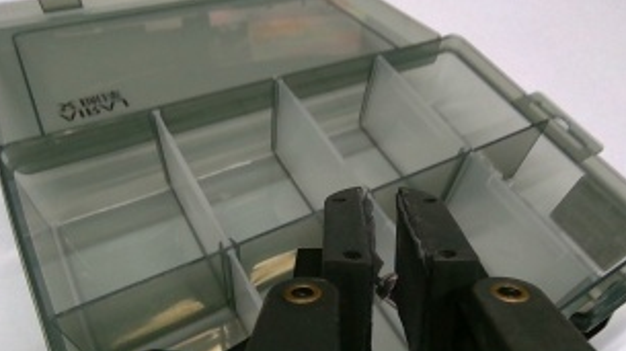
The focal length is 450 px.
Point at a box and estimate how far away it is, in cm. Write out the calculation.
Pixel: (196, 103)
Opposite edges: (9, 211), (573, 122)
Apparent size = √((573 - 9)² + (211 - 122)²) = 571 px
Physical size ≈ 21.4 cm
Depth = focal length · physical size / apparent size = 450 · 21.4 / 571 = 16.9 cm
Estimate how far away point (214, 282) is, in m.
0.139
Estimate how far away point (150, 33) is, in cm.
24.1
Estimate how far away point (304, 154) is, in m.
0.179
